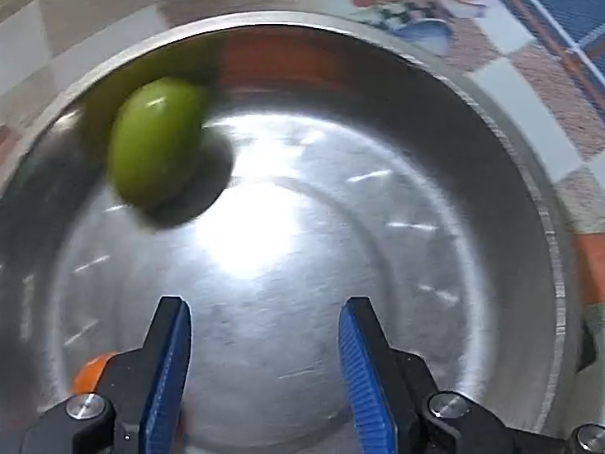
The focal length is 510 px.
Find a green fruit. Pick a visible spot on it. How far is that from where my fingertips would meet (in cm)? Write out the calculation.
Where the fingertips would meet: pixel (263, 321), depth ~ 12.9 cm
Green fruit: pixel (158, 123), depth ~ 19.5 cm
Ahead = object depth - fingertip depth = 19.5 - 12.9 = 6.6 cm
Right of the fingertips ~ -4.0 cm
Down from the fingertips ~ -5.9 cm
Total distance = sqrt(ahead**2 + right**2 + down**2) = sqrt(6.6**2 + (-4.0)**2 + (-5.9)**2) = 9.7 cm
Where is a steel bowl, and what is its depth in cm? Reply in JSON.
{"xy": [355, 171], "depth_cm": 20.5}
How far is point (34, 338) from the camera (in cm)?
19.9
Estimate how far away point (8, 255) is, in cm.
20.1
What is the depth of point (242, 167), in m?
0.217
